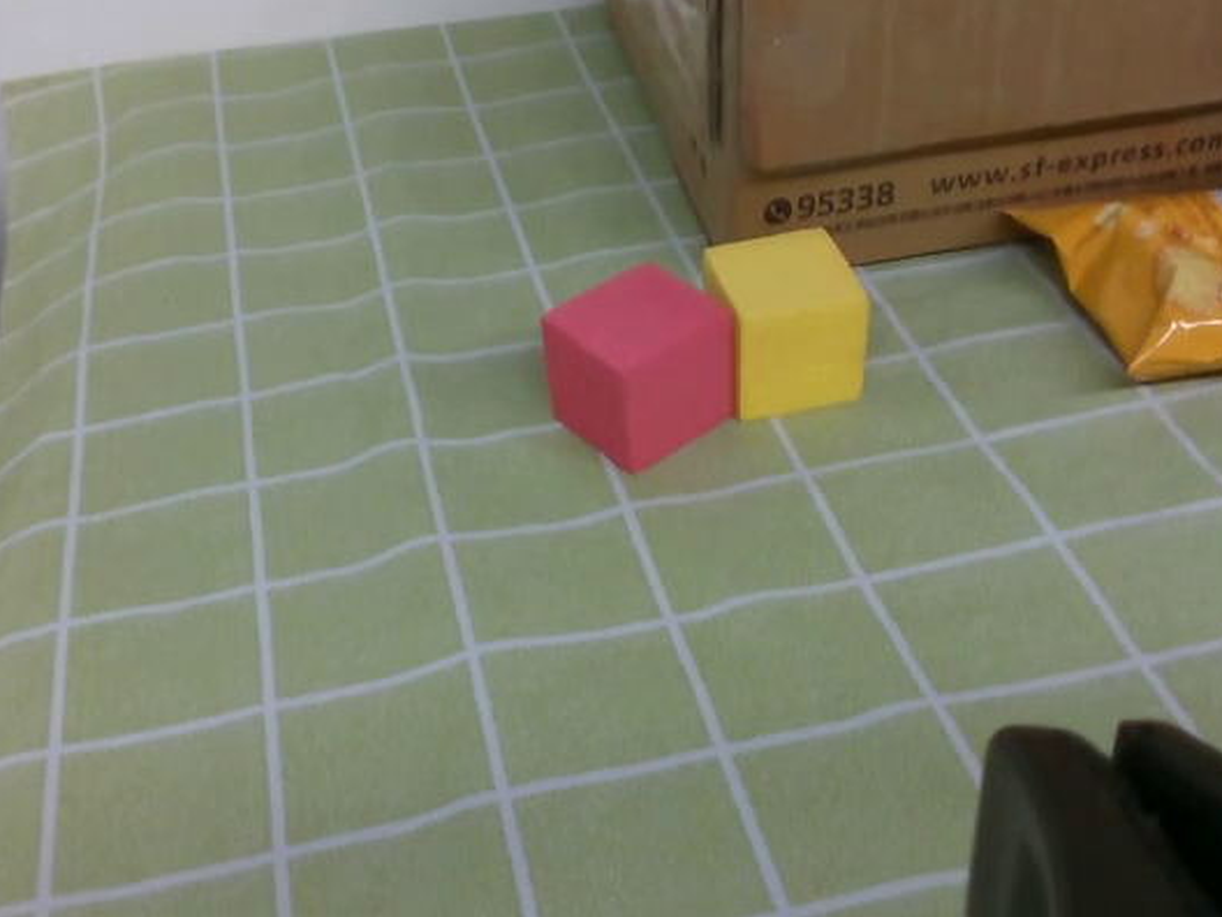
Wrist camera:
A gripper closing on the yellow block at [792, 288] needs an opening of about 1.4 inches.
A gripper closing on the pink block at [637, 350] needs an opening of about 2.3 inches.
Measured point to point, the pink block at [637, 350] and the yellow block at [792, 288] are 2.0 inches apart.
